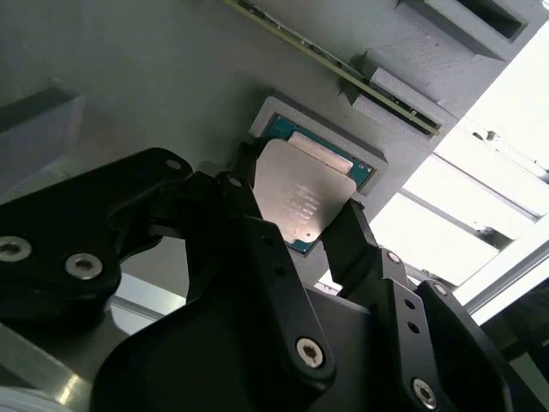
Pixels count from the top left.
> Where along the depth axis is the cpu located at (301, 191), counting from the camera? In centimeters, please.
About 14.3 cm
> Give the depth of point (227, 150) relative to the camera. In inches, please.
About 6.0 in
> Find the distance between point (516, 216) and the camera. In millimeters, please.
About 172 mm
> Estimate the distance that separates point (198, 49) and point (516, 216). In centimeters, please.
About 17.2 cm
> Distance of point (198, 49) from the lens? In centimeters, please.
About 13.1 cm
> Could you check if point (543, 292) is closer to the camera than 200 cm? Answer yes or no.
Yes
